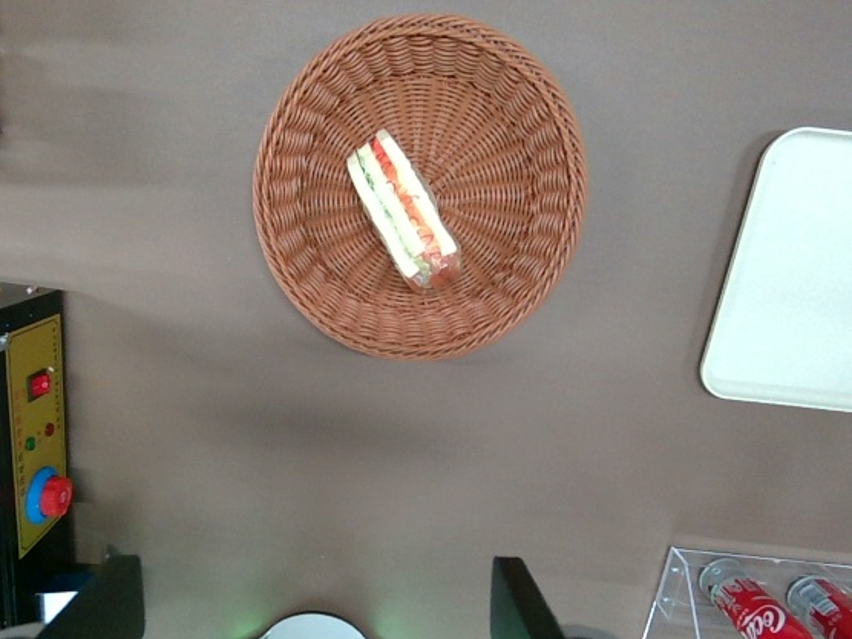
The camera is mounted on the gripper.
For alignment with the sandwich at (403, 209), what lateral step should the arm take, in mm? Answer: About 45 mm right.
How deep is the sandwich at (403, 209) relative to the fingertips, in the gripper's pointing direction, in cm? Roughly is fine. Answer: Still 35 cm.
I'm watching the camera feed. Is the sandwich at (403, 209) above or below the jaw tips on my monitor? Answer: The sandwich at (403, 209) appears above the jaw tips in the photo.
